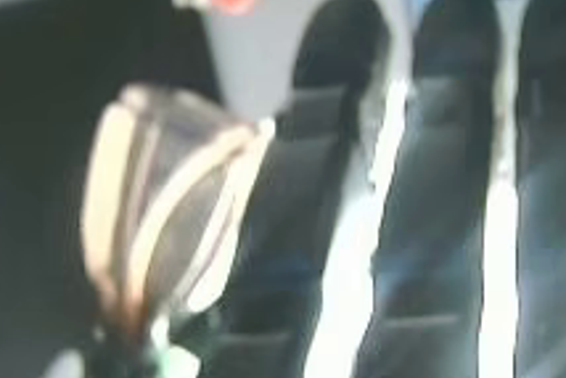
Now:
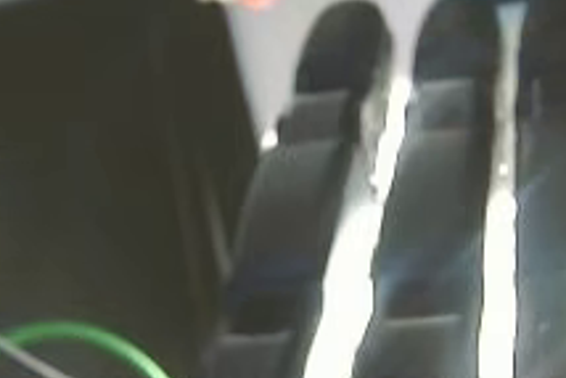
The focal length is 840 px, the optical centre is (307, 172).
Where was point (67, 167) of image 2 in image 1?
[47, 175]
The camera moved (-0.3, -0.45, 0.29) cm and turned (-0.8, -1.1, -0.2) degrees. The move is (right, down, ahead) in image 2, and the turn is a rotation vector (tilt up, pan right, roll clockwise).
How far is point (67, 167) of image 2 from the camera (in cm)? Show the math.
Match in image 1: (47, 175)
Lens distortion: small
Without the rotation = (47, 175) rotated by (0.8, 1.1, 0.2) degrees = (65, 162)
Parallax in y = 162 - 167 = -5 px, too small to triangulate
Estimated depth ≈ 72.4 cm
